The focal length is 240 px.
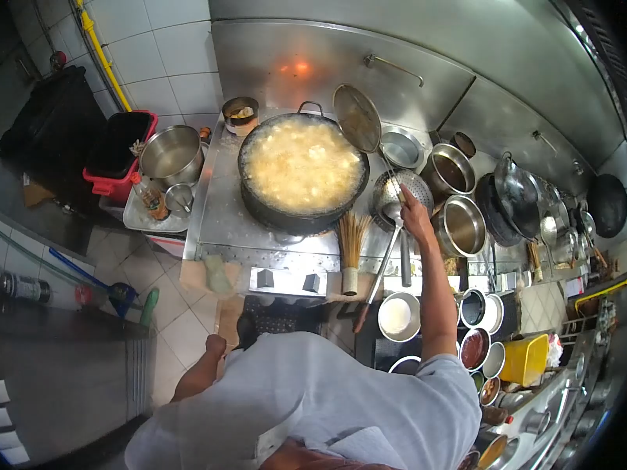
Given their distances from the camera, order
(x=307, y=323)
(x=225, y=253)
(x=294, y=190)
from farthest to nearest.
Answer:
1. (x=307, y=323)
2. (x=225, y=253)
3. (x=294, y=190)

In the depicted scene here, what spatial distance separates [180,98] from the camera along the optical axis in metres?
1.004

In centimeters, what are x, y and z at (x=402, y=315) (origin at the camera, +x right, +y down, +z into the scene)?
(32.3, 29.0, 79.1)

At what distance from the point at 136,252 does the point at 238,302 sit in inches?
32.93

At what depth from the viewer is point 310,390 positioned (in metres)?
0.262

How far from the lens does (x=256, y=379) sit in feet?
0.958

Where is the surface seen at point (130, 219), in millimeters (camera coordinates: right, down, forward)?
(-757, -54, 790)

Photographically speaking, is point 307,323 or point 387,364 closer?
point 387,364

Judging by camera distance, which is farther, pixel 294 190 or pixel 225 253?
pixel 225 253

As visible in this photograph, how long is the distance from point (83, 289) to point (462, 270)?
206.1cm

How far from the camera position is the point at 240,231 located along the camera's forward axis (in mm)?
836

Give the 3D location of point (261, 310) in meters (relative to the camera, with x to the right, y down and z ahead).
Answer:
(-0.308, 0.462, 1.387)

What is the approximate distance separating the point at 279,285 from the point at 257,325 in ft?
2.467

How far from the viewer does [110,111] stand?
2.884ft

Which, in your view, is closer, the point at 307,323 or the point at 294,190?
the point at 294,190

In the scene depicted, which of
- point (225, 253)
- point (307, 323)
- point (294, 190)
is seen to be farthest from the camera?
point (307, 323)

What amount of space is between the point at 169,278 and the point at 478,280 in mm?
1729

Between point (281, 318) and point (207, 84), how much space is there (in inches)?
54.48

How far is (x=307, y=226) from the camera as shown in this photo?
2.726ft

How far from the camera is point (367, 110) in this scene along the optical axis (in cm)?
64.3

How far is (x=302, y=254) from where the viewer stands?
871mm

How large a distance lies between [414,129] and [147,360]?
2001mm

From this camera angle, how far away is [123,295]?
1177 mm
